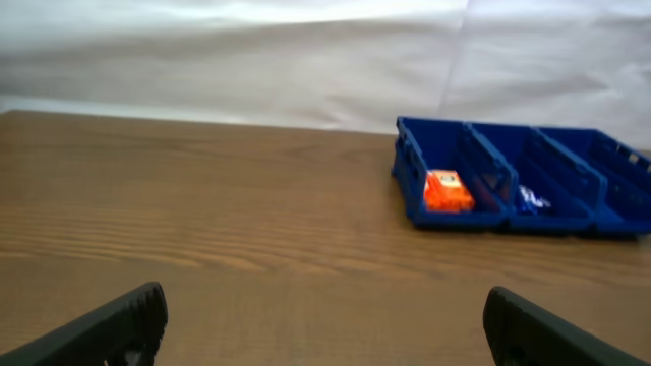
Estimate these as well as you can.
Counting only the direction the gripper points, the orange candy at (446, 196) is ahead of the jaw tips by 27.0 cm.
In the photo, the orange candy at (446, 196) is found to the right of the gripper.
